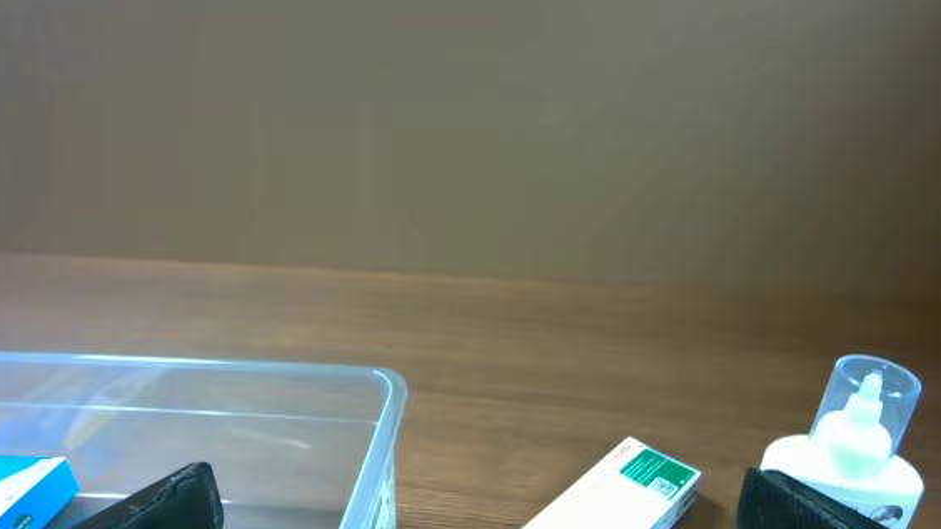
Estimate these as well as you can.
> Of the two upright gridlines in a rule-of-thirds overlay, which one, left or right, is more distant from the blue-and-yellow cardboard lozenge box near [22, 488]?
right
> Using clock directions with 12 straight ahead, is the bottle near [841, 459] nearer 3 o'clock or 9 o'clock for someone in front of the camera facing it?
9 o'clock
